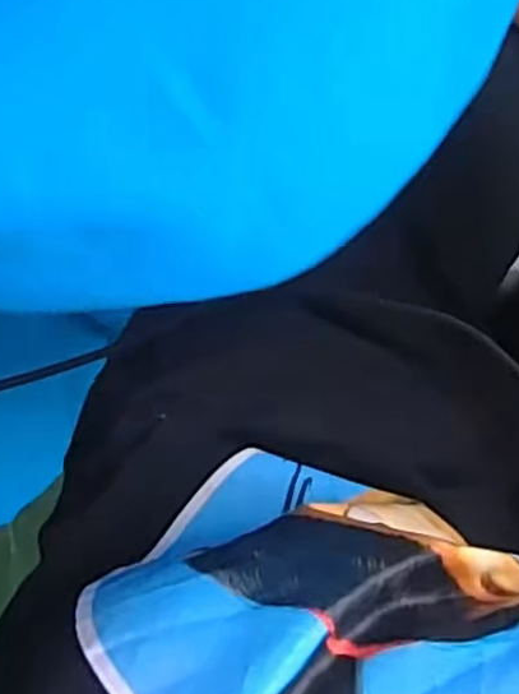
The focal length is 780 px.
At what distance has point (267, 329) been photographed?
40.6 centimetres

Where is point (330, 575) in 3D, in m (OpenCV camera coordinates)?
(0.021, 0.063, 0.244)

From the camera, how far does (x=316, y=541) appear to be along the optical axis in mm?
260

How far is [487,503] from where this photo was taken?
37.0cm

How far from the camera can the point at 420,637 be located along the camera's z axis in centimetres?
24.7

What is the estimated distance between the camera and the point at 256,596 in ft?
0.799

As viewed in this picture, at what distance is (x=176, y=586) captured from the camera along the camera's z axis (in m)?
0.254

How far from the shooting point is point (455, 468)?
379 millimetres

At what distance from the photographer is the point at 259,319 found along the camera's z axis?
1.343 feet

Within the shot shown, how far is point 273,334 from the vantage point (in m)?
0.405

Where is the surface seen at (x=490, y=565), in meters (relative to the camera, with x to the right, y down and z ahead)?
(0.080, 0.072, 0.291)

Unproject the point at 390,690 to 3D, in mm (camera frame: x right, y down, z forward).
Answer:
(35, 88, 232)
